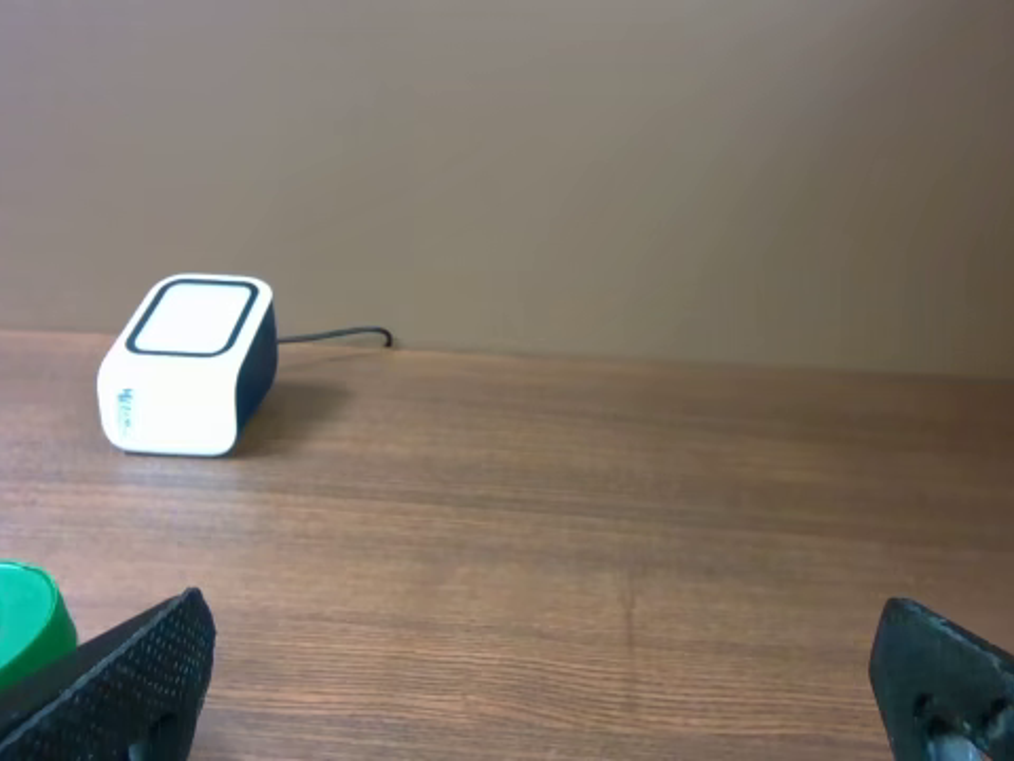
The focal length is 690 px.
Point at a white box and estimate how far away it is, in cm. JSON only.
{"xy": [191, 364], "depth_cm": 44.3}
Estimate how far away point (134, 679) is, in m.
0.077
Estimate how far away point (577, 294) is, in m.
0.615
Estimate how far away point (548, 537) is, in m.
0.402
